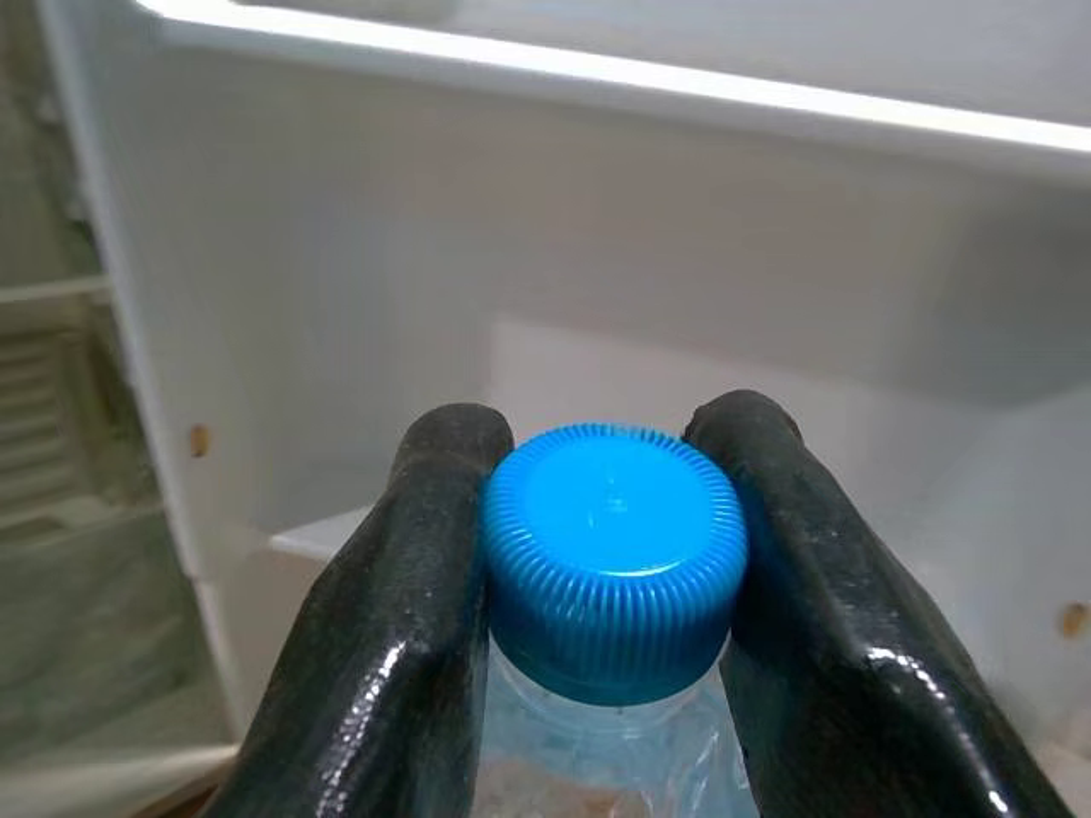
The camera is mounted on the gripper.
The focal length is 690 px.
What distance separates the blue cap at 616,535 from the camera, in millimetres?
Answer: Roughly 70 millimetres.
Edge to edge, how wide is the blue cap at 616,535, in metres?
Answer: Looks like 0.026 metres.
